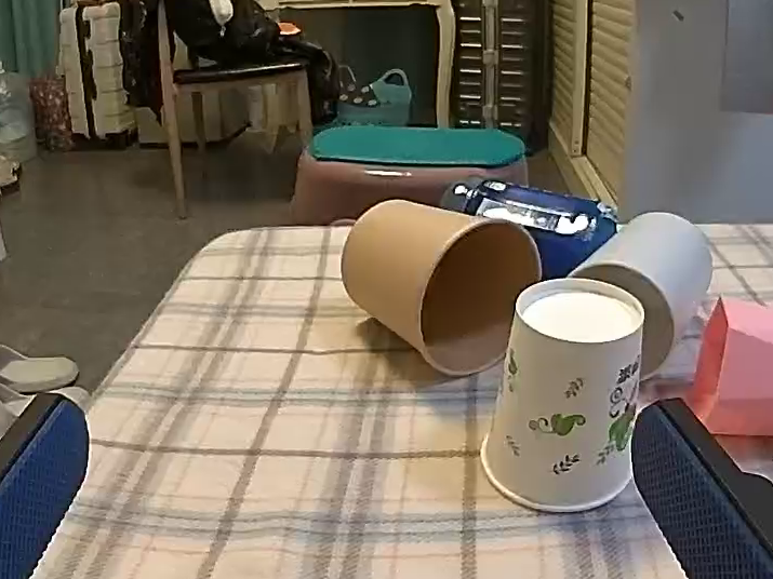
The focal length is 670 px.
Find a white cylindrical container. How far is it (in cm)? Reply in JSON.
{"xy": [662, 259], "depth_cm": 32.9}
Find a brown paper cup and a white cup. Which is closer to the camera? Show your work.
Brown paper cup: at (457, 294), depth: about 41.2 cm
White cup: at (554, 450), depth: about 24.8 cm
Depths: 24.8 < 41.2
Closer: white cup
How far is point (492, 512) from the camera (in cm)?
25.7
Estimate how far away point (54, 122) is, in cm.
286.8
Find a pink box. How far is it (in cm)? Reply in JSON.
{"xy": [770, 372], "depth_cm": 25.5}
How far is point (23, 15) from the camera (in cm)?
311.7
